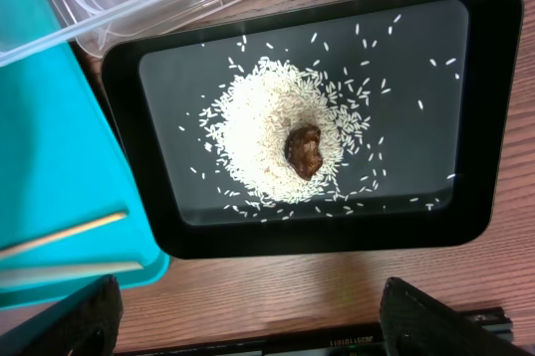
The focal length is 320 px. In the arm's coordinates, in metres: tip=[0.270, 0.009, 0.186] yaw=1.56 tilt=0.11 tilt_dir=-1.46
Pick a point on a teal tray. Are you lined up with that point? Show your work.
Teal tray: pixel (36, 178)
Spot straight below the gripper: (276, 121)
Gap right in the image ≈ -0.243 m
Gap up in the image ≈ -0.072 m
Image right, in the arm's axes = (cos(yaw), sin(yaw)) = (cos(1.56), sin(1.56)) = (0.011, 1.000)
Image up, in the arm's axes = (-sin(yaw), cos(yaw)) = (-1.000, 0.011)
Move = gap right · image right + gap up · image up = -0.243 · (0.011, 1.000) + (-0.072) · (-1.000, 0.011) = (0.069, -0.244) m
New position = tip + move = (0.270, 0.009) + (0.069, -0.244) = (0.339, -0.235) m
Distance to move = √(0.069² + (-0.244)²) = 0.254 m
Lined up (within 0.02 m)? 0.254 ≥ 0.02, so no
